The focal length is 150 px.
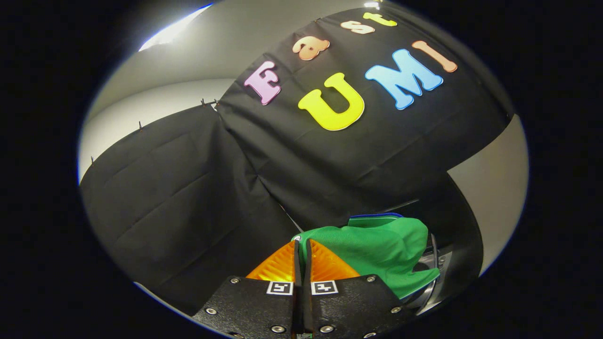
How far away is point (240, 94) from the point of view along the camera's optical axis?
0.871 meters

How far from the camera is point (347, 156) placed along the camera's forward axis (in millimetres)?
761

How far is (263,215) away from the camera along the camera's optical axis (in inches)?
31.38

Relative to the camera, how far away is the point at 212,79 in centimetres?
149.8

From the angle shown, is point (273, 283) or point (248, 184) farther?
point (248, 184)

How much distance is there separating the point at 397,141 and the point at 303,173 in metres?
0.533

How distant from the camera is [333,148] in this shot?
0.779m

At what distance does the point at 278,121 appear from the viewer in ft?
2.723

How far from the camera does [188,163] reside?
660mm

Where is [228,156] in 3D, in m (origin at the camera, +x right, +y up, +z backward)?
(-0.464, 0.135, -0.845)

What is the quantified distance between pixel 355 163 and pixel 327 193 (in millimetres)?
244

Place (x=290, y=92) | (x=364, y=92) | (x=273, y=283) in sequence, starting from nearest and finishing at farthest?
(x=273, y=283), (x=364, y=92), (x=290, y=92)

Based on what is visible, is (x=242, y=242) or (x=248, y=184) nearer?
(x=242, y=242)

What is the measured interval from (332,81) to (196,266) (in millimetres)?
1280

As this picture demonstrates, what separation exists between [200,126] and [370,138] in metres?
1.044

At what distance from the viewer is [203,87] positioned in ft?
4.466

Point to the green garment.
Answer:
[377, 249]

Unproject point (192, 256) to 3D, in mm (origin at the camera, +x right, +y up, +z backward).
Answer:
(-525, -434, -471)
